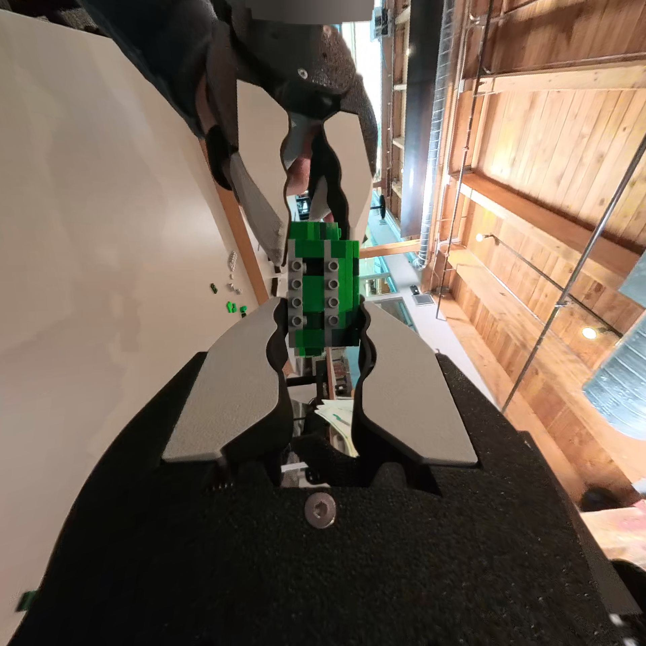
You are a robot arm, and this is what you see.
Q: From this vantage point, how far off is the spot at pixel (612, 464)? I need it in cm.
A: 278.6 centimeters
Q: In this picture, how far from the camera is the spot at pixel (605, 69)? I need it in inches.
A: 79.8 inches
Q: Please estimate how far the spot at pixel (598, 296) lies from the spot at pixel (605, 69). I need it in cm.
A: 188.3 centimeters
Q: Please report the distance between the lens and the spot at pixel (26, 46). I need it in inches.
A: 7.7 inches
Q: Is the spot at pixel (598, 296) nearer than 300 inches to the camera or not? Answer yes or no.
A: yes
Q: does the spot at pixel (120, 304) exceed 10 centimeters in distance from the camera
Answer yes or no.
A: yes
